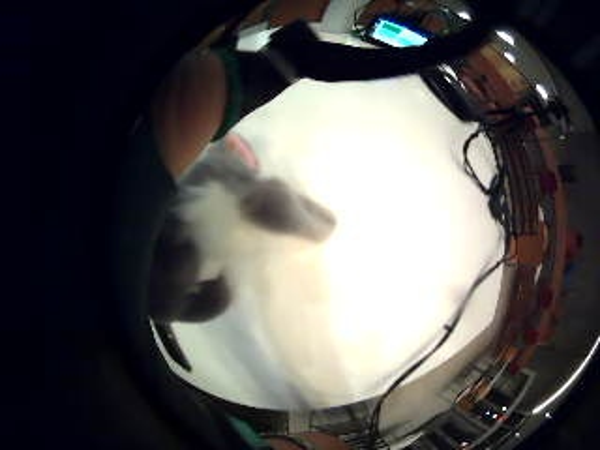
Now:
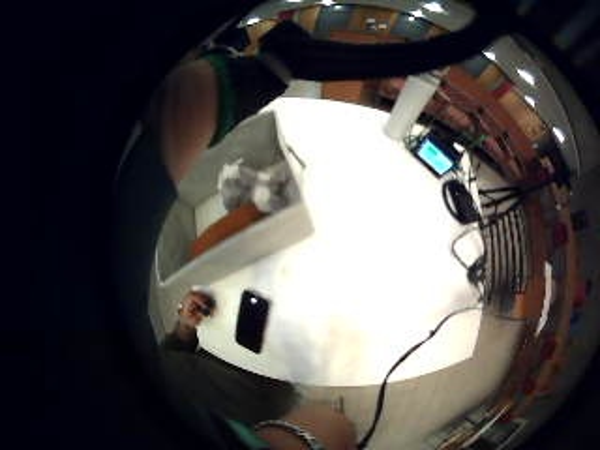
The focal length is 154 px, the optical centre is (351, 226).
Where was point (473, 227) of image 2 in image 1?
[478, 130]
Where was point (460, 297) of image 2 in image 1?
[486, 242]
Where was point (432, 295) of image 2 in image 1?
[441, 243]
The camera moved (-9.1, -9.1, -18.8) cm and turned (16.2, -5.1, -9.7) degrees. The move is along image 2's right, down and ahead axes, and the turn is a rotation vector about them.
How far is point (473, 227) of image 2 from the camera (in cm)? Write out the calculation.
Match in image 1: (478, 130)
Lens distortion: too large to triangulate
Depth by eye ≈ 40.0 cm
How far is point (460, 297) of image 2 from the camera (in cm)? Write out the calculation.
Match in image 1: (486, 242)
Lens distortion: too large to triangulate
Depth by eye ≈ 32.7 cm
